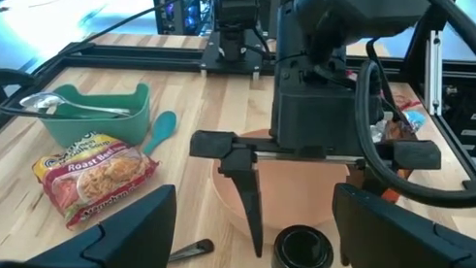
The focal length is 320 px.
[request] What planar nudge makes the fingers point straight at the black lid? Round it. Say it as you would aloud.
[reply] Right: four centimetres, down: ten centimetres
[request] What's nearer the fingertips, the spoon at (164, 126) or the red ramen packet?
[reply] The red ramen packet
[request] Which of these is nearer to the robot's fingertips: the peach bowl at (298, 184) or the teal container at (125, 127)?
[reply] The peach bowl
[request] How far does the hand need to go straight ahead to be even with the black lid? Round it. Say it as you would aloud.
[reply] Ten centimetres
